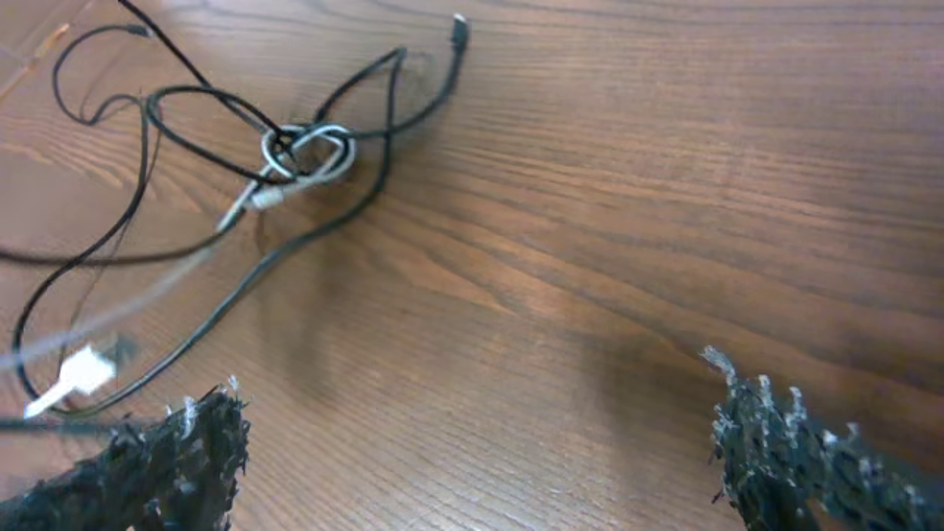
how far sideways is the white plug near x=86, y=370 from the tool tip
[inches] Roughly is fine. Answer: 11 left
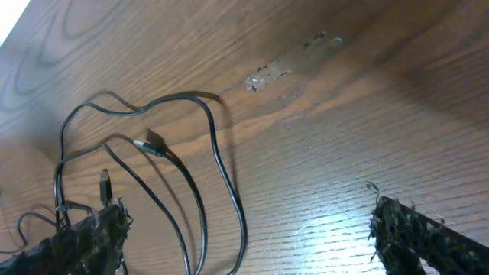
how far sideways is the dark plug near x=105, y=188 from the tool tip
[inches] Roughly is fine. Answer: 7 left
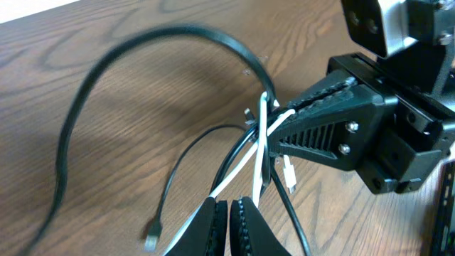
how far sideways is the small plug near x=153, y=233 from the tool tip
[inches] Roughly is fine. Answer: 4 left
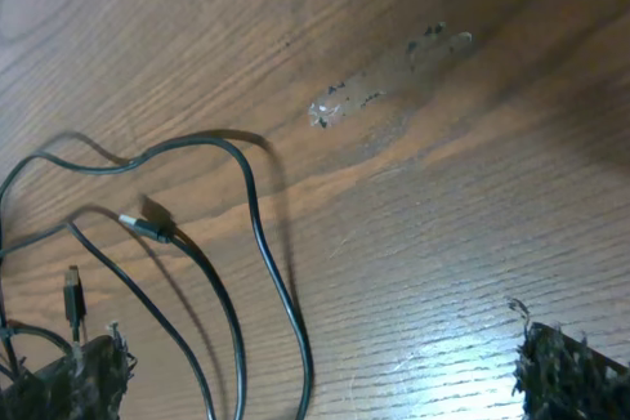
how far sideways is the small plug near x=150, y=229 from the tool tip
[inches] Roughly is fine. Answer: 4 left
